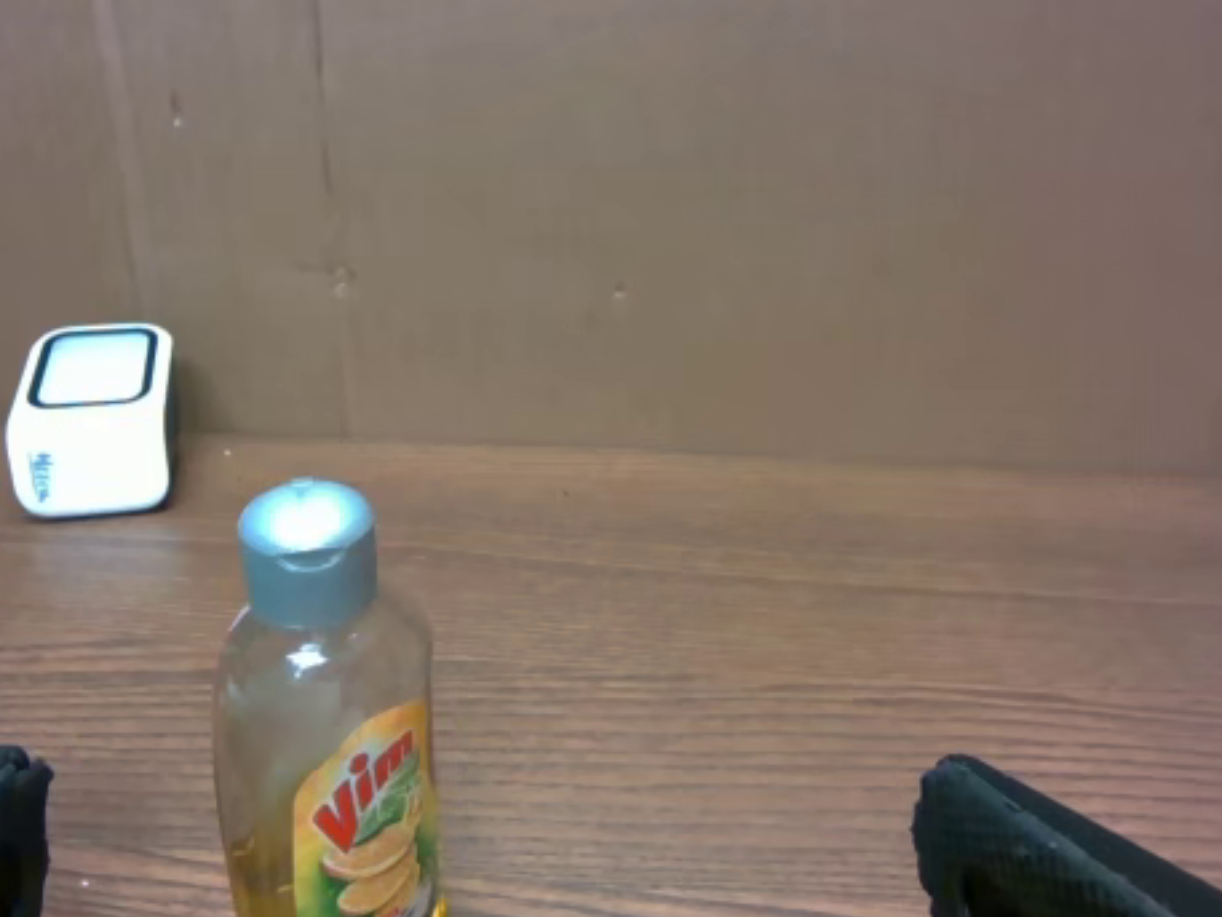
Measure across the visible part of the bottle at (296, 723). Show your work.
True size ≈ 5.3 cm
Edge pixels: (215, 729), (428, 716)
Size in the image = √((428 - 215)² + (729 - 716)²) = 213 px
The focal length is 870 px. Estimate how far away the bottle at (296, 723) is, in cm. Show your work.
Distance = focal length × true size / size in the image = 870 × 5.3 / 213 = 21.6 cm
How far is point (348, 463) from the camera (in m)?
0.607
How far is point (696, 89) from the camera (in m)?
0.519
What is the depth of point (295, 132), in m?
0.558
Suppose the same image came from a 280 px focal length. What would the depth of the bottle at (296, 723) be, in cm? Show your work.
Distance = focal length × true size / size in the image = 280 × 5.3 / 213 = 7.0 cm
